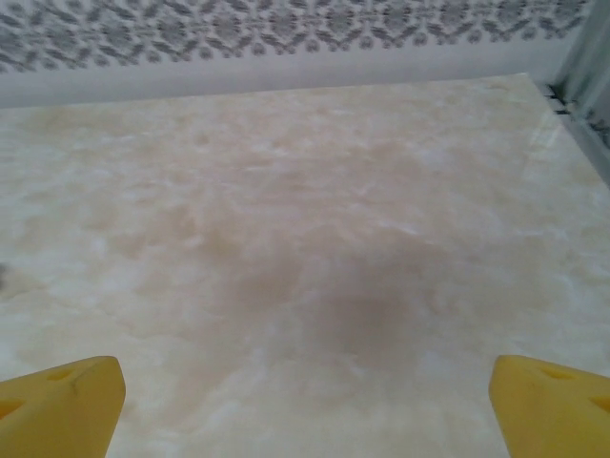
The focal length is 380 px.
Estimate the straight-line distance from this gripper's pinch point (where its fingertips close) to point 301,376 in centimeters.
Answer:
15.7

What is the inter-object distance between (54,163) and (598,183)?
1.698ft

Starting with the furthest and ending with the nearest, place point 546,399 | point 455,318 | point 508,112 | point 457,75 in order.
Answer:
point 457,75 → point 508,112 → point 455,318 → point 546,399

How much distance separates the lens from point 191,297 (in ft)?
0.91

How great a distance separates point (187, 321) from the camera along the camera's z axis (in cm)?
26.7

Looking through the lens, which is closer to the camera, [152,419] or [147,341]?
[152,419]

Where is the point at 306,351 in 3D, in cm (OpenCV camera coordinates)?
(0.1, 7.9, 25.0)

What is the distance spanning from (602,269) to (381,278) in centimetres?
16.4

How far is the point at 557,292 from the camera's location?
26.6cm

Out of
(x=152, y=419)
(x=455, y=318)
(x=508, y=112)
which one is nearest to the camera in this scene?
(x=152, y=419)

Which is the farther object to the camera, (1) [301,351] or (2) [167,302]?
(2) [167,302]

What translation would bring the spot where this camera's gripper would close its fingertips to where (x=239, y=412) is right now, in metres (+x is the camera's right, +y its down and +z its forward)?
(-0.041, 0.075, 0.135)

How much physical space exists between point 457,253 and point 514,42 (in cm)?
28.6

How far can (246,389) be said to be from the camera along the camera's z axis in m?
0.24

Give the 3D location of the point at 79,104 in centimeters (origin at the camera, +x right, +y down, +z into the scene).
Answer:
(-26.8, -15.3, 44.1)

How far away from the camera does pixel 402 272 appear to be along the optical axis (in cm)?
28.3

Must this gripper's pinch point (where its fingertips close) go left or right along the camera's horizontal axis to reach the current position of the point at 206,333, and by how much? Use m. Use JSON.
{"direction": "left", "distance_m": 0.069}

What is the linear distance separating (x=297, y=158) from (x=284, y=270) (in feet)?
0.41

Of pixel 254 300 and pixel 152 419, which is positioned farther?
pixel 254 300

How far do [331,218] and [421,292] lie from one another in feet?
0.31

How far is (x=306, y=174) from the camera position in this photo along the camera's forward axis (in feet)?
1.15

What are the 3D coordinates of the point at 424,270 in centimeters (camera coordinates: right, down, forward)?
(9.0, 2.8, 28.3)

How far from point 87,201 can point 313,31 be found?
28.8cm

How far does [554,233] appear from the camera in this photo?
29.7cm

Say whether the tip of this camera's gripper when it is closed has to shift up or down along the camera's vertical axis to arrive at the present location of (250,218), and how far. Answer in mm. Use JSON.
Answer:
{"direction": "up", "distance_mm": 48}

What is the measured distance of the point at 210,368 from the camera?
24.6cm

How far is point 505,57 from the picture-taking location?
1.406 feet
